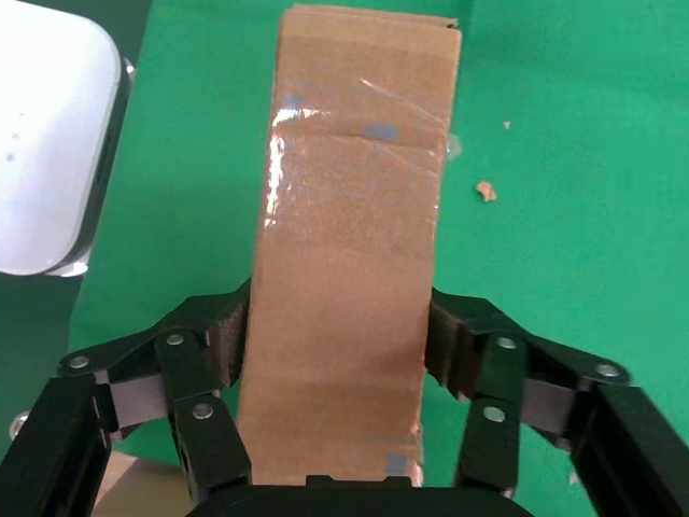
Input: At which pixel can you see a cardboard box, and how far away, in centimetres?
Output: <354, 236>, 13 centimetres
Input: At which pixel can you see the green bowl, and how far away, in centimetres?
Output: Not in this picture
Input: For this image, determine the depth of the point at <116, 404>. Answer in centimetres. No need to be exact. Number only.
Output: 10
Input: Given the point at <389, 219> and the point at <560, 303>, return the one farther from the camera.
Output: point at <560, 303>
